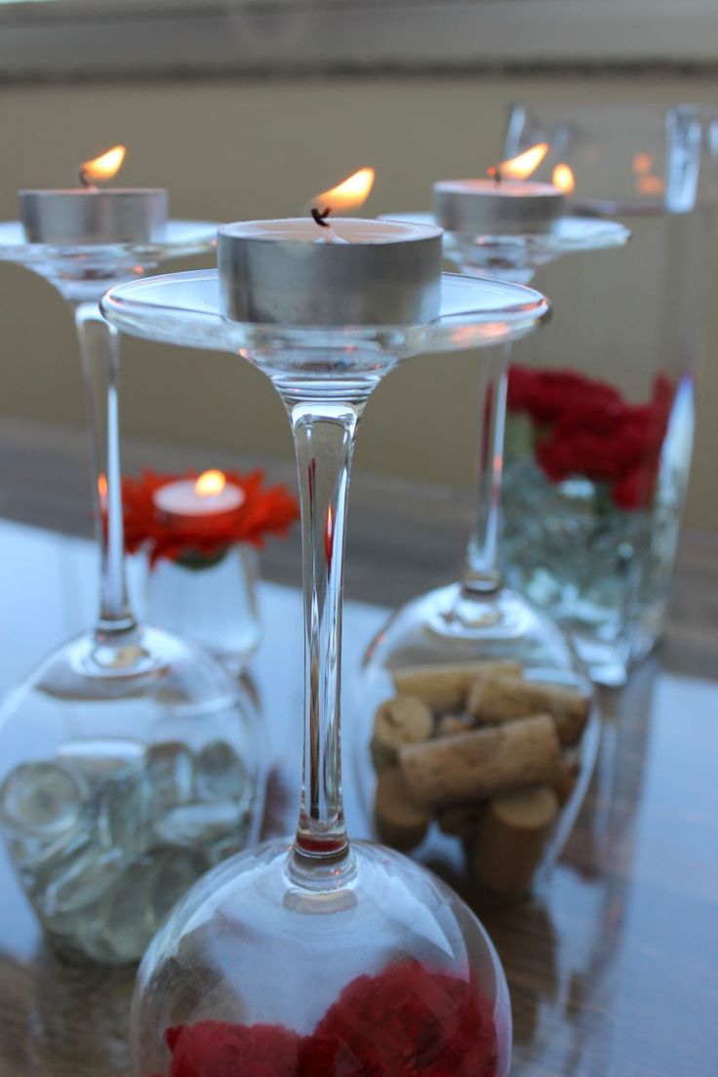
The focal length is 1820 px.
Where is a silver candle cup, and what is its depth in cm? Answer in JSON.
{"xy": [330, 271], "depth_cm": 34.6}
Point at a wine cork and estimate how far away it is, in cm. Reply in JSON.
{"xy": [480, 762], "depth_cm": 49.1}
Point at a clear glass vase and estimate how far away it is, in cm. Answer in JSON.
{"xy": [209, 601], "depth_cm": 63.7}
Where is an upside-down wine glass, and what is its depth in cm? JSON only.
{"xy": [479, 628], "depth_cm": 52.2}
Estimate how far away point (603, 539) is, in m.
0.65
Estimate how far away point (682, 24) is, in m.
0.82
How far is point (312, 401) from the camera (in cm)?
36.8
